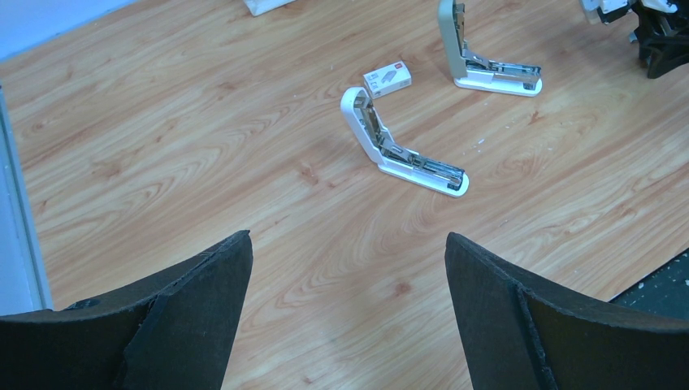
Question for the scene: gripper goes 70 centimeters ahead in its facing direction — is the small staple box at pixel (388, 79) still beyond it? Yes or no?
No
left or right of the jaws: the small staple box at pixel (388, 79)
Right
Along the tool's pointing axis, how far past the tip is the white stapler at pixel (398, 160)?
~7.7 inches
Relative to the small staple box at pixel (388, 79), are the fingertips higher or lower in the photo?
Lower
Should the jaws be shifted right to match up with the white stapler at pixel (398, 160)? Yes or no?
Yes
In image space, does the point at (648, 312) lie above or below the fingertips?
Below
